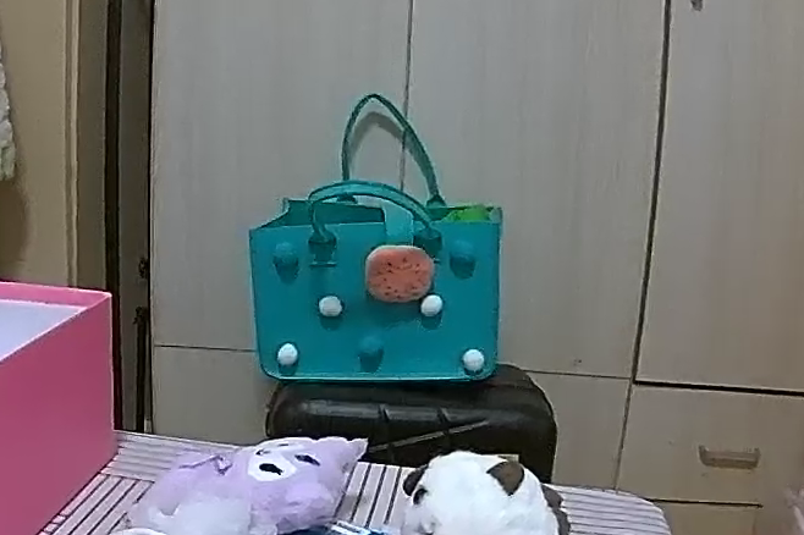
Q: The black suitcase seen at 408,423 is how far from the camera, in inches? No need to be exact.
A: Around 42 in.
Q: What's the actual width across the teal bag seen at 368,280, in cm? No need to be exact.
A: Close to 29 cm.
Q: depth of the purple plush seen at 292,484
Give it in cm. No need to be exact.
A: Its depth is about 45 cm.
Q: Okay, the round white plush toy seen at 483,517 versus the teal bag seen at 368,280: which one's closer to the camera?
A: The round white plush toy is nearer the lens.
